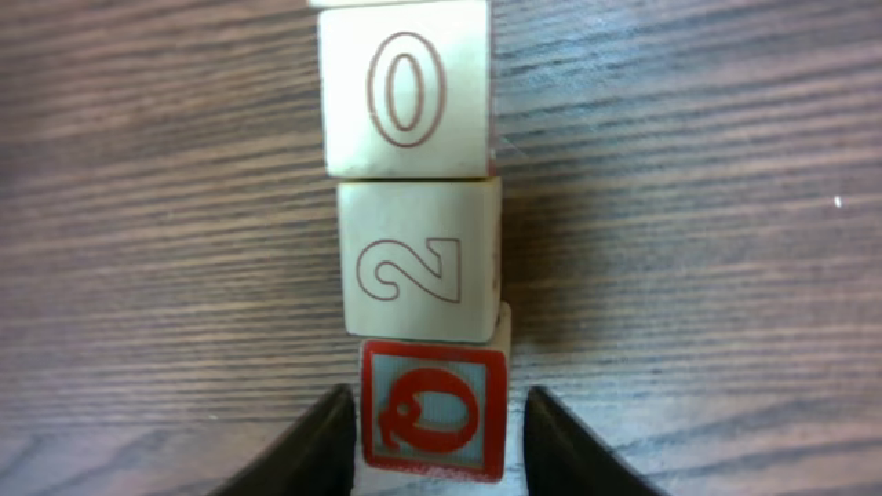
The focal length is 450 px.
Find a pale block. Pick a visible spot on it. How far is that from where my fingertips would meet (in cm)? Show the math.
Where the fingertips would meet: pixel (436, 410), depth ~ 9.5 cm
Pale block: pixel (433, 385), depth ~ 8.8 cm
Ahead = object depth - fingertip depth = 8.8 - 9.5 = -0.7 cm
Right of the fingertips ~ -0.1 cm
Down from the fingertips ~ -0.8 cm
Total distance = sqrt(ahead**2 + right**2 + down**2) = sqrt((-0.7)**2 + (-0.1)**2 + (-0.8)**2) = 1.1 cm
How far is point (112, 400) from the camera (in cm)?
14.0
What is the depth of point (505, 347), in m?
0.088
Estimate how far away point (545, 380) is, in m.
0.116
